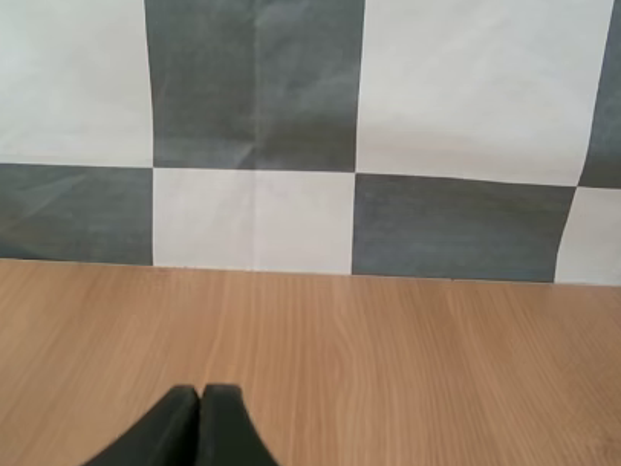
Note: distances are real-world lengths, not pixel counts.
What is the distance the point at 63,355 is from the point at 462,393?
0.246 meters

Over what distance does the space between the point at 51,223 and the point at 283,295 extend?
7.73 inches

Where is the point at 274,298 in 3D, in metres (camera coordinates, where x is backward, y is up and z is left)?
(-0.435, -0.049, 0.027)

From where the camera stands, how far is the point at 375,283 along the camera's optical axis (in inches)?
18.12

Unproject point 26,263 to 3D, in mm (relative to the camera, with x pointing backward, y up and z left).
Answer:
(-463, -25, 229)

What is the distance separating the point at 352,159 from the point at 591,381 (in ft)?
0.711

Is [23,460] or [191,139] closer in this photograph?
[23,460]

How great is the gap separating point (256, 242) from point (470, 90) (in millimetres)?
192

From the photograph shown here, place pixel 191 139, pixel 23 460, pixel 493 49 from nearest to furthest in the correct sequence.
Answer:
pixel 23 460 < pixel 493 49 < pixel 191 139

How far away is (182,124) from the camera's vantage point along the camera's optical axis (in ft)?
1.466

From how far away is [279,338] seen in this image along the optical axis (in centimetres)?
39.2

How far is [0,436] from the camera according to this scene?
0.983ft

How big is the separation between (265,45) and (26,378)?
0.274m

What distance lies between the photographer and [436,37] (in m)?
0.413

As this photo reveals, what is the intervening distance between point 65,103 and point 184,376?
0.770 feet

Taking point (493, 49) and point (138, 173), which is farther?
point (138, 173)

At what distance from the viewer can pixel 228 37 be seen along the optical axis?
0.426 meters

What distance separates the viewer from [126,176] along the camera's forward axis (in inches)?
17.96

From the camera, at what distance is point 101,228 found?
0.464 metres

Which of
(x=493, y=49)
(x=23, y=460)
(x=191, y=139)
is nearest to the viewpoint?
(x=23, y=460)

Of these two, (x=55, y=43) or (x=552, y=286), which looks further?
(x=552, y=286)

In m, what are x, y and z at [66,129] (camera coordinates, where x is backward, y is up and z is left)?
(-0.446, 0.080, 0.188)

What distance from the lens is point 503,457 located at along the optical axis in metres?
0.309
